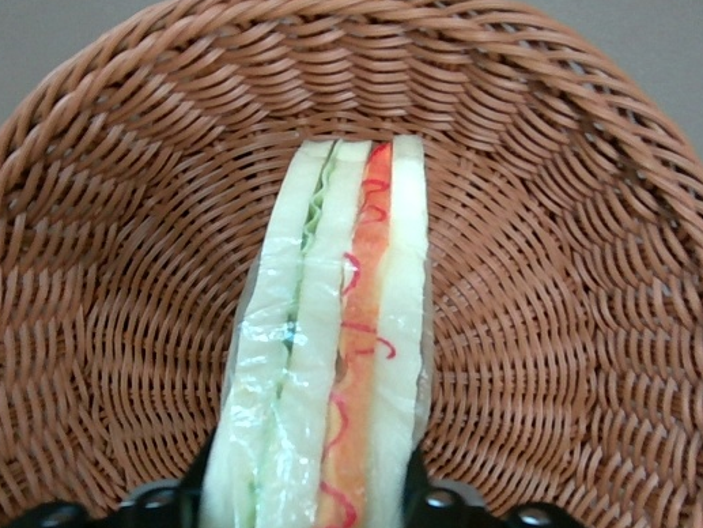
[INFO] depth of the spot at pixel column 291, row 150: 0.21 meters.
[INFO] pixel of the woven basket: column 94, row 291
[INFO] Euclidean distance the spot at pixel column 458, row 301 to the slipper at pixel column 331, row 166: Not in this picture.
